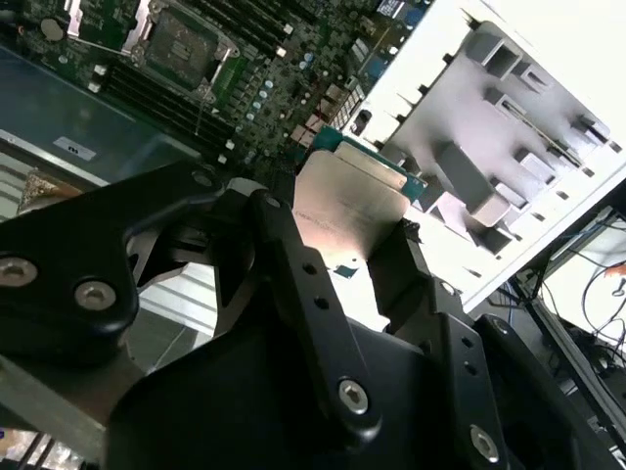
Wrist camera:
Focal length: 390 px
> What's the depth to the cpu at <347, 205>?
approximately 0.140 meters
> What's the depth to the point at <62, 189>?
approximately 0.493 meters
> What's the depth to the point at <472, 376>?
approximately 0.083 meters
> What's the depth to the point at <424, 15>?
approximately 0.250 meters
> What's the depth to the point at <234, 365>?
approximately 0.067 meters
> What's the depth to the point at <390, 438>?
approximately 0.066 meters
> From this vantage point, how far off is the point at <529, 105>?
approximately 0.440 meters
